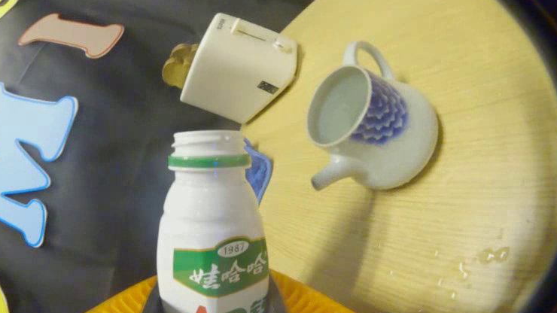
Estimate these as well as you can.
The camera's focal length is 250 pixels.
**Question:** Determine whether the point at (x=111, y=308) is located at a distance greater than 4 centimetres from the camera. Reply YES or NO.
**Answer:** YES

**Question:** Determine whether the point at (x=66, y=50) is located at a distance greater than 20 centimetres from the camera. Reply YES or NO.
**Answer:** YES

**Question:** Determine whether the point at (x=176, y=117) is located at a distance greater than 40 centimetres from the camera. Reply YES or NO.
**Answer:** YES

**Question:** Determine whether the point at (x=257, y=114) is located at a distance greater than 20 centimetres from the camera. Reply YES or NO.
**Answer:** YES

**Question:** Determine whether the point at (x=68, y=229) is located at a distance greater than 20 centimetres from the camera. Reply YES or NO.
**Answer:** YES

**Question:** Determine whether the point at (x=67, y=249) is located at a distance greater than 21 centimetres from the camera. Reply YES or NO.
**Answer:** YES

